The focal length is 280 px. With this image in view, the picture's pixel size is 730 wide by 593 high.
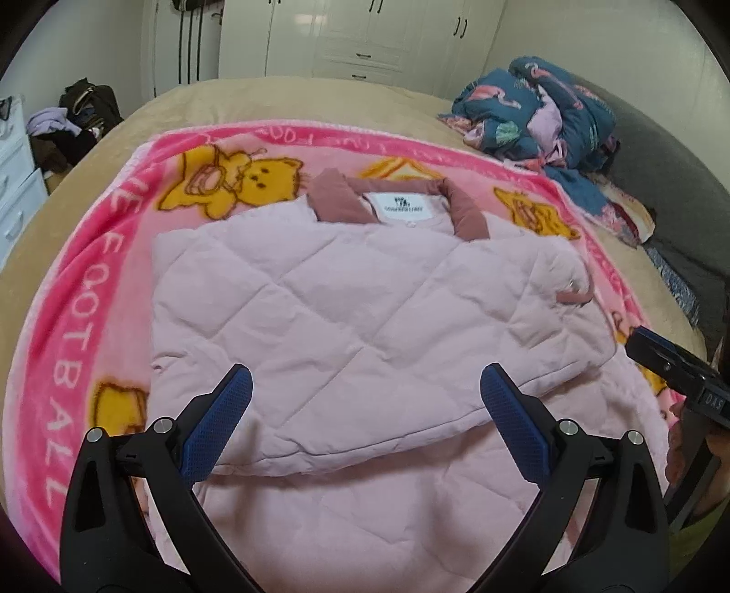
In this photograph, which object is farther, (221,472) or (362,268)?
(362,268)

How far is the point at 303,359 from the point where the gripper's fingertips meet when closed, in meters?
0.040

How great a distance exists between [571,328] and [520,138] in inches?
29.85

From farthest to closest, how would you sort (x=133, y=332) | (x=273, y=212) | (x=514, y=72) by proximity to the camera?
(x=514, y=72)
(x=273, y=212)
(x=133, y=332)

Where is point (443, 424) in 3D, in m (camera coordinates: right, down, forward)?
(0.044, 0.074, 0.139)

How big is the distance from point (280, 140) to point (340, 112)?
1.247 feet

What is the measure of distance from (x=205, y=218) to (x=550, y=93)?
50.06 inches

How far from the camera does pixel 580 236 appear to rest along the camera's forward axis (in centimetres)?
48.4

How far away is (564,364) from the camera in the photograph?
0.200m

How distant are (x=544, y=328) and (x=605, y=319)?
4.61 inches

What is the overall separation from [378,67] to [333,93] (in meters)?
1.507

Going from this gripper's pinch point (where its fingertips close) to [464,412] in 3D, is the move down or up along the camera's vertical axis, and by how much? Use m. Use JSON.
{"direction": "down", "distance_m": 0.036}

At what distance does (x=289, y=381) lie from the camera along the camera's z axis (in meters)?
0.142

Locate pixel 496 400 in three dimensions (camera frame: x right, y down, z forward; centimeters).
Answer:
(5.1, 4.3, 9.5)

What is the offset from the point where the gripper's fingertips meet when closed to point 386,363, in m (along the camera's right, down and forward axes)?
(0.013, 0.007, 0.027)

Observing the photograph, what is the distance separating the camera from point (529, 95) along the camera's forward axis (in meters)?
0.746

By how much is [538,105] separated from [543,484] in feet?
3.905

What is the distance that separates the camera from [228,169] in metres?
0.372

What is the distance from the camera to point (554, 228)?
0.493 metres

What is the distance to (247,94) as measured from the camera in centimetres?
76.3

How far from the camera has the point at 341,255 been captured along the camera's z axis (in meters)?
0.204

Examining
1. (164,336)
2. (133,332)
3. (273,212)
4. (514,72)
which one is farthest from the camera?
(514,72)

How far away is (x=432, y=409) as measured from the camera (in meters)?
0.142

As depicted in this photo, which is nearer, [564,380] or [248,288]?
[248,288]

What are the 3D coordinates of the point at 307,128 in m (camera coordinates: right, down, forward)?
(-0.118, -0.335, 0.503)

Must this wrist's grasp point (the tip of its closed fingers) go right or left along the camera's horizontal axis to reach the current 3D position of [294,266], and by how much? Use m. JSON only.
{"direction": "left", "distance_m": 0.048}

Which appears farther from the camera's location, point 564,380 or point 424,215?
point 424,215
